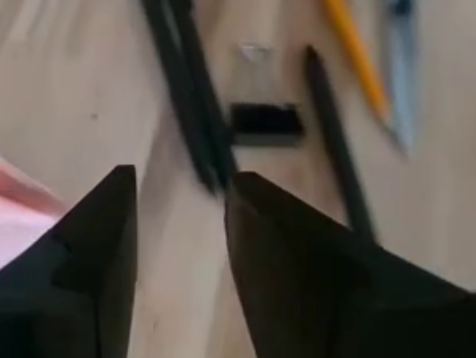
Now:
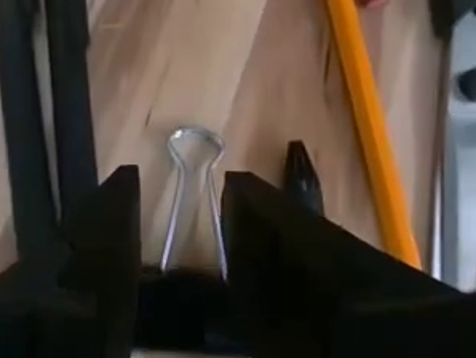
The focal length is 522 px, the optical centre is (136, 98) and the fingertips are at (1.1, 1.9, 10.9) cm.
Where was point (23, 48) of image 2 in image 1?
[159, 14]
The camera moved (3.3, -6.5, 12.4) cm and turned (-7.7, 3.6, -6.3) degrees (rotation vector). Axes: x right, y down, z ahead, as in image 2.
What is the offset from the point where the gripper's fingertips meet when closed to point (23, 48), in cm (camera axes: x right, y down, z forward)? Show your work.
Match in image 1: (159, 14)
Lens distortion: small
Without the rotation = (159, 14) rotated by (7.7, -3.6, 6.3) degrees = (140, -58)
Shift in x = 140 - 23 = 117 px
Pixels from centre = 140 - 136 = 4 px
Depth = (focal length * move right - pixels from centre * move ahead) / shift = (522 * 3.3 - 4 * 12.4) / 117 = (1722.6 - 49.6) / 117 = 1673 / 117 = 14.3 cm
Right of the camera = (x - centre x) * depth / focal length = (23 - 136) * 14.3 / 522 = -3.1 cm
Down from the camera = (y - centre y) * depth / focal length = (48 - 98) * 14.3 / 522 = -1.4 cm
From the fingertips = (right, down, depth) - fingertips = (-3.1, -1.4, 14.3) - (1.1, 1.9, 10.9) = (-4.2, -3.3, 3.4) cm
Between the fingers? no
